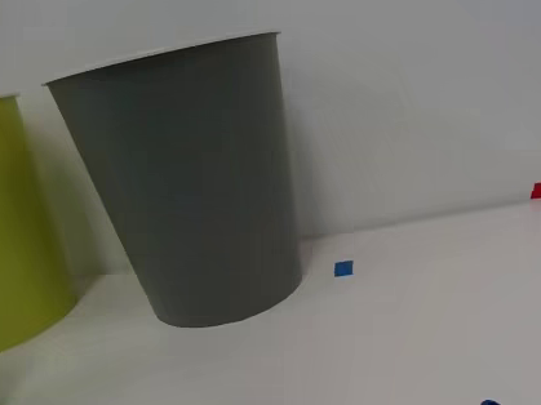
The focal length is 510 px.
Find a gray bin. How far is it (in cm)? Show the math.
Position in the image: (196, 172)
Edges: (160, 53), (214, 323)
Apparent span = √((214 − 160)² + (323 − 53)²) = 275 px
Real span ≈ 22.6 cm
Distance from the camera = focal length × real span / apparent span = 510 × 22.6 / 275 = 41.9 cm
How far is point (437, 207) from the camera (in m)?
0.597
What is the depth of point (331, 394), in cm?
33.8
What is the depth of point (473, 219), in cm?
56.3
